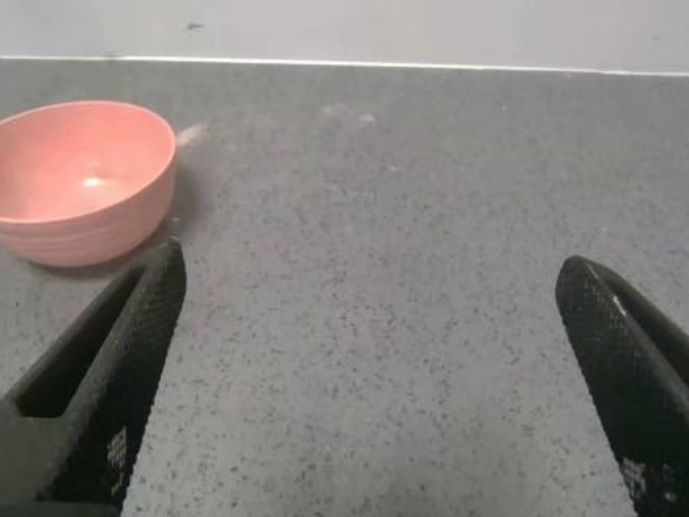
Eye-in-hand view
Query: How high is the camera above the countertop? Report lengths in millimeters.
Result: Around 257 mm.
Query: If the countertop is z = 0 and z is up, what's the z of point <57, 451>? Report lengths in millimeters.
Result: Around 190 mm.
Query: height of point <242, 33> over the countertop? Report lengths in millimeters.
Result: Around 33 mm.
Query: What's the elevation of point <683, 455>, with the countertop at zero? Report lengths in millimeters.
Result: Around 184 mm.
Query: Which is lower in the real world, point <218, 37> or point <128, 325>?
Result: Point <218, 37>.
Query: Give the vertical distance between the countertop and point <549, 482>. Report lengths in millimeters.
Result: Around 0 mm.
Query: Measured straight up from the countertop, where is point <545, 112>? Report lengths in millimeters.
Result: Around 0 mm.
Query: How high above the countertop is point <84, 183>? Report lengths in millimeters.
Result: Around 20 mm.
